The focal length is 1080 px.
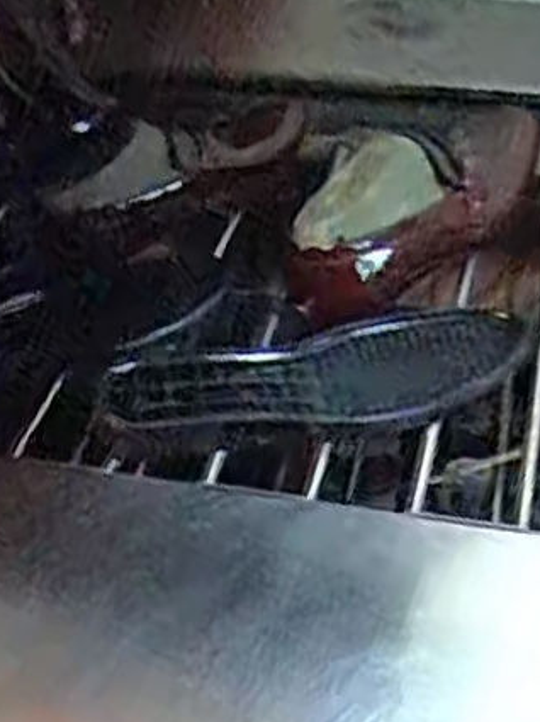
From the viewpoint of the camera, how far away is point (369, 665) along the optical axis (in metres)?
0.53

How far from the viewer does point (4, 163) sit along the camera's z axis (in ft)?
2.70

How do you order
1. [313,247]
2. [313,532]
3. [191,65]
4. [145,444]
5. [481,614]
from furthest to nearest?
1. [191,65]
2. [313,247]
3. [145,444]
4. [313,532]
5. [481,614]

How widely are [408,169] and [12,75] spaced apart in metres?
0.30

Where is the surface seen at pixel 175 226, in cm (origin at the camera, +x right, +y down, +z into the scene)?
(-7.3, -10.3, 86.5)

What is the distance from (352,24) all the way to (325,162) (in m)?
0.17

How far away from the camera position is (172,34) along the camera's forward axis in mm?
936

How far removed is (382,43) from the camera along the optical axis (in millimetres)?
1060

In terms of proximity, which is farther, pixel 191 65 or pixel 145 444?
pixel 191 65

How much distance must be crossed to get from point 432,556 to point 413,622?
0.05 metres

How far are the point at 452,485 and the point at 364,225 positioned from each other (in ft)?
0.94

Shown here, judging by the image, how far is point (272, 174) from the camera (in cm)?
93.9

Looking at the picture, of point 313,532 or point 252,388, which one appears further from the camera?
point 252,388

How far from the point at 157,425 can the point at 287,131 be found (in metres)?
0.37

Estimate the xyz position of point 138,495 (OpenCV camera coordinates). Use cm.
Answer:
(-7.6, 7.8, 61.9)

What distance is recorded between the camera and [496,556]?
1.863 ft

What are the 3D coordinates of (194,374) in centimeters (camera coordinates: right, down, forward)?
(-5.0, 1.0, 72.7)

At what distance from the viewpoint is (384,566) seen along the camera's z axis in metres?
0.57

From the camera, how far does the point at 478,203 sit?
2.805 ft

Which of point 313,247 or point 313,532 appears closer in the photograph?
point 313,532

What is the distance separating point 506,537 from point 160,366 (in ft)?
0.86

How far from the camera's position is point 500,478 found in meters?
0.94

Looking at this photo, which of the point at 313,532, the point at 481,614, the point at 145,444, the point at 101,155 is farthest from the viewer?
the point at 101,155
